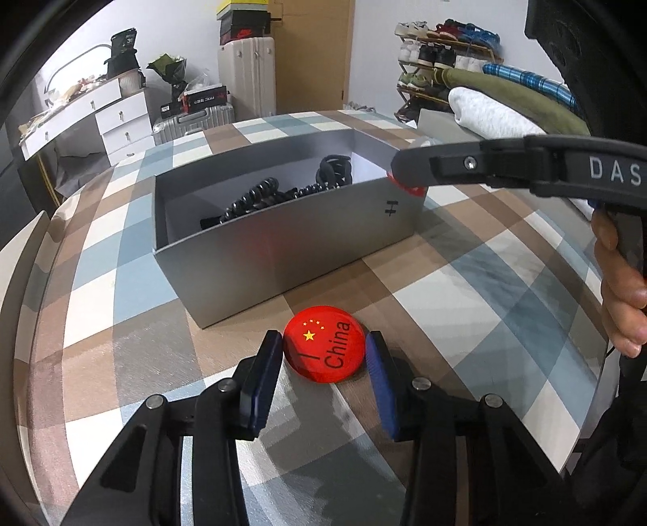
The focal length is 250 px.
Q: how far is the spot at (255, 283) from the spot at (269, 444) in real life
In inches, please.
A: 3.4
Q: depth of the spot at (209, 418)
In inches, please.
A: 2.4
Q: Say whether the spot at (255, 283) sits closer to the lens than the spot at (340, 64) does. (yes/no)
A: yes
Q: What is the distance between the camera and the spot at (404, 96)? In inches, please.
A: 54.6
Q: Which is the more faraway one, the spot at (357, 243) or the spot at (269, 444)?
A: spot at (357, 243)
